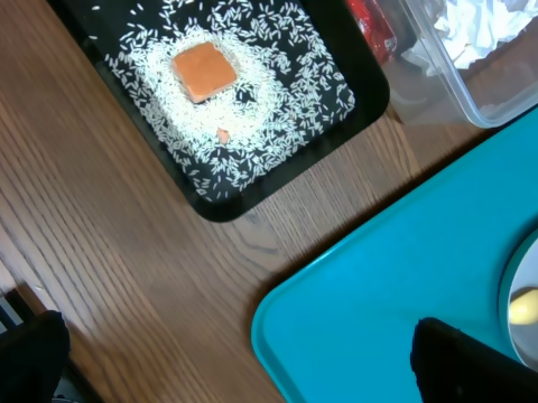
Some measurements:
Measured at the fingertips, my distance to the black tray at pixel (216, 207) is 22 cm.
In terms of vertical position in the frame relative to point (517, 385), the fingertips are further up.
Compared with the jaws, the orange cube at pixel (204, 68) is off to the left.
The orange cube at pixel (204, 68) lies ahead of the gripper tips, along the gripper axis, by 23 cm.
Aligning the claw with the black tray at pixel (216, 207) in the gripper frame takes 2 cm left and 7 cm down.
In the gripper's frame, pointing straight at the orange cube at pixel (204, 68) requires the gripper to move up.
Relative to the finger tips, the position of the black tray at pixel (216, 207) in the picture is higher.
